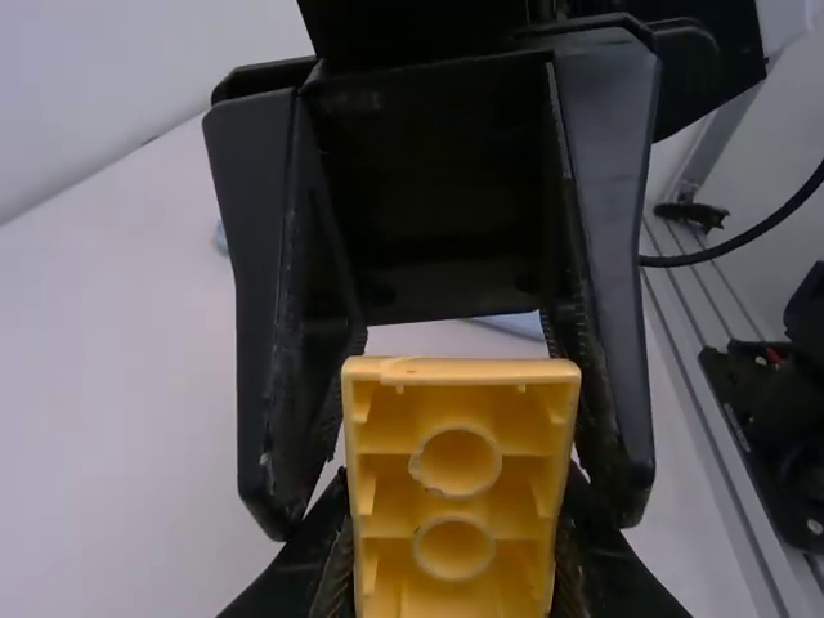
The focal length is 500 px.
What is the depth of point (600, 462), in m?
0.07
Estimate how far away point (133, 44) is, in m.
0.60
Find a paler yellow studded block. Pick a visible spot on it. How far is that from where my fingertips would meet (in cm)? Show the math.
Where the fingertips would meet: pixel (425, 496), depth: about 9.5 cm
Paler yellow studded block: pixel (458, 444), depth: about 7.3 cm
Ahead = object depth - fingertip depth = 7.3 - 9.5 = -2.2 cm
Right of the fingertips: about 0.5 cm
Down from the fingertips: about -1.5 cm
Distance = sqrt(ahead^2 + right^2 + down^2) = sqrt((-2.2)^2 + 0.5^2 + (-1.5)^2) = 2.7 cm
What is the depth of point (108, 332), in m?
0.39
